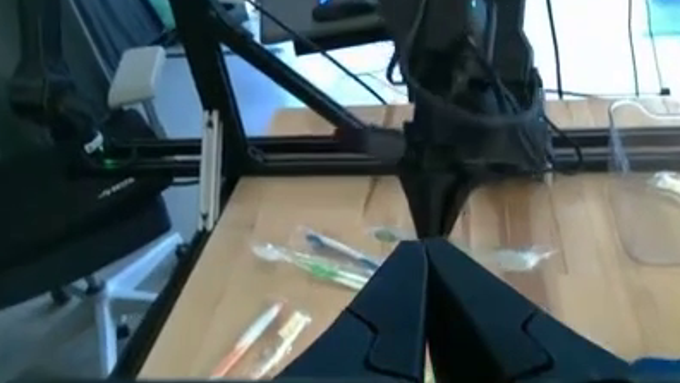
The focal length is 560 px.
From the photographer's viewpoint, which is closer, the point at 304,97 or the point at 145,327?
the point at 145,327

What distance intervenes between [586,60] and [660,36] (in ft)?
1.517

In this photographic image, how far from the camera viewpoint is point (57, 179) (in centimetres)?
132.7

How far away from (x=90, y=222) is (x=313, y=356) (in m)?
1.270

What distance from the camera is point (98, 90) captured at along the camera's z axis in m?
1.374

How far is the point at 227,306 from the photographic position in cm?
60.2

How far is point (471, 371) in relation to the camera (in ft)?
0.235

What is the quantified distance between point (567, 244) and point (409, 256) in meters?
0.554

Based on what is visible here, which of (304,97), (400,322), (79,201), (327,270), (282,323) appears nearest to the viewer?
(400,322)

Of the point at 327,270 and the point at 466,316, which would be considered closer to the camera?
the point at 466,316

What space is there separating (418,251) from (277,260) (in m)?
0.556

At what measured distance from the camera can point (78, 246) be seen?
1.234 metres

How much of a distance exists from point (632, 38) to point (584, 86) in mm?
580

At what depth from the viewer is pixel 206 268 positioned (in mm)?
653

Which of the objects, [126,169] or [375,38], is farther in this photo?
[375,38]

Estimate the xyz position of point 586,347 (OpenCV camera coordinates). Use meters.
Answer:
(0.029, 0.018, 0.063)

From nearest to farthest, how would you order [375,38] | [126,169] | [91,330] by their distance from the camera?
[126,169], [375,38], [91,330]

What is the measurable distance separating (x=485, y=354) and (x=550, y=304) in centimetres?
51.8

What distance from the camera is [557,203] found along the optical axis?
2.125 feet

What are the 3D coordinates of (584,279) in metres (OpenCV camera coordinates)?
(0.250, 0.089, 0.555)

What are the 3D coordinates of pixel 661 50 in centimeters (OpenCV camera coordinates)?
(156.0, -67.9, 254.8)

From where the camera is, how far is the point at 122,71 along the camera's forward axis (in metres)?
1.252

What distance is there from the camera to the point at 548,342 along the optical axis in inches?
2.52
